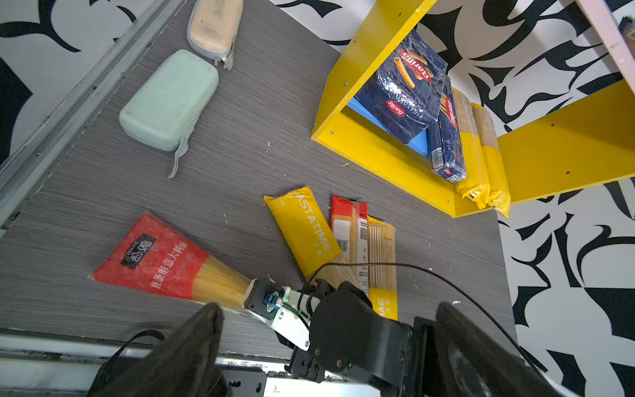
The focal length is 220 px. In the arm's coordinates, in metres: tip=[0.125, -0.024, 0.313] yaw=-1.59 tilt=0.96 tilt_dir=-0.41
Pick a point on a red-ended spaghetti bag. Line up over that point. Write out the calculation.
Red-ended spaghetti bag: pixel (154, 257)
Going straight down, the gripper lands at: (228, 297)
Gap right in the image ≈ -0.102 m
Gap up in the image ≈ 0.048 m
Image right, in the arm's axes = (cos(yaw), sin(yaw)) = (cos(-1.59), sin(-1.59)) = (-0.019, -1.000)
Image up, in the arm's axes = (-sin(yaw), cos(yaw)) = (1.000, -0.019)
Move = gap right × image right + gap up × image up = -0.102 × (-0.019, -1.000) + 0.048 × (1.000, -0.019) = (0.050, 0.101) m
Goal = tip + move = (0.125, -0.024) + (0.050, 0.101) = (0.175, 0.077) m
Length of the move = √(0.050² + 0.101²) = 0.113 m
Lined up already (within 0.02 m)? 0.113 ≥ 0.02, so no
